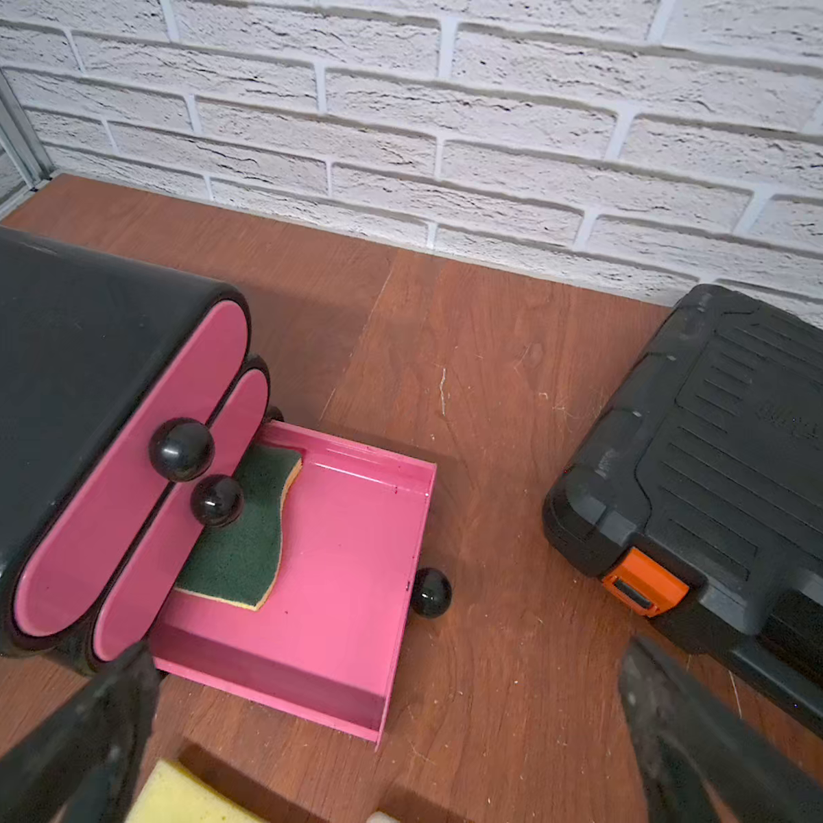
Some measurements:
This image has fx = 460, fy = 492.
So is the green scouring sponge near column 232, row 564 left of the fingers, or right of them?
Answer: left
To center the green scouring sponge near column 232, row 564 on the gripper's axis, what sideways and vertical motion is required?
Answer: 4.4 in left / 5.8 in down
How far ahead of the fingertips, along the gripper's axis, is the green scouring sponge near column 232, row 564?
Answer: 7.0 in
